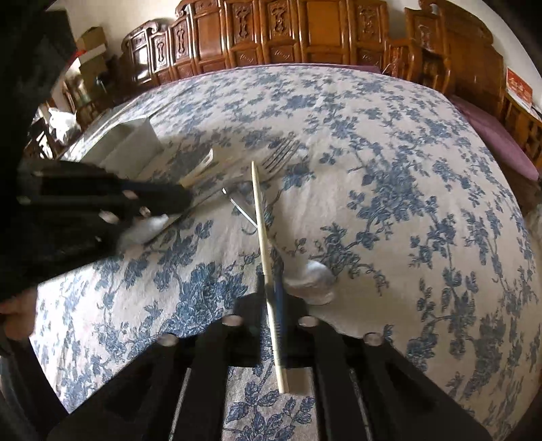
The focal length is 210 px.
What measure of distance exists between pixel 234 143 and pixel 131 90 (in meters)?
1.946

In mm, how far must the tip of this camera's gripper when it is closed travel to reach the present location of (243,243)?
43

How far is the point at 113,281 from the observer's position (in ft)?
0.500

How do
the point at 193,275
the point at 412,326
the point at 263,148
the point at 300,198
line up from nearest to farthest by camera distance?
the point at 412,326 → the point at 193,275 → the point at 300,198 → the point at 263,148

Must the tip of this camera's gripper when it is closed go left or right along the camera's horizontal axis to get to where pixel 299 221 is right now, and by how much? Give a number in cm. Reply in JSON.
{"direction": "right", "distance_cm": 2.2}

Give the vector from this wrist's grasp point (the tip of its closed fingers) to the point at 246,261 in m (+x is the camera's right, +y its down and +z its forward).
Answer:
(-0.018, -0.013, 0.018)

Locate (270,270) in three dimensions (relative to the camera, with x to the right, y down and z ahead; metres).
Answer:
(0.001, 0.026, 0.131)

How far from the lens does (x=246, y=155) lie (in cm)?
21.7

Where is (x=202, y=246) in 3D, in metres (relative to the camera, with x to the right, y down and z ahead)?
(-0.054, 0.013, 0.160)

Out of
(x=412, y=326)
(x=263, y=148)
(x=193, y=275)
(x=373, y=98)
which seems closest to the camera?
(x=412, y=326)

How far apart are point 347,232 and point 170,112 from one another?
42.6 centimetres

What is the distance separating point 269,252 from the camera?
0.487 ft

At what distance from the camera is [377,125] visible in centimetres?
22.8

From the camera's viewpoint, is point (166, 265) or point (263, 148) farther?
point (263, 148)

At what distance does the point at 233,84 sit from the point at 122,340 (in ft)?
1.658

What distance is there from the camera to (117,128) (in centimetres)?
26.0

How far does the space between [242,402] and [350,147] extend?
247mm

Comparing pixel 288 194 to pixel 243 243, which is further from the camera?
pixel 288 194

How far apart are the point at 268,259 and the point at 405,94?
17.70 inches

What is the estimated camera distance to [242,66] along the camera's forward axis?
94.4 cm

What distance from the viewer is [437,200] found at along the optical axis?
15.1 cm

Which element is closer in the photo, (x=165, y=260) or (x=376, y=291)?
(x=376, y=291)

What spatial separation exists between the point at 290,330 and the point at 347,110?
0.982ft

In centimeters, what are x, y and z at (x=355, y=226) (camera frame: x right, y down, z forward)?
(6.6, -0.2, 15.1)

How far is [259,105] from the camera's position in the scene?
0.296m

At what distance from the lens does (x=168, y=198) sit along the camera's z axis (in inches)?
4.67

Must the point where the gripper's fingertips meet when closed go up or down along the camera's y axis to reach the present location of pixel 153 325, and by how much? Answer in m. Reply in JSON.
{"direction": "down", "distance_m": 0.035}
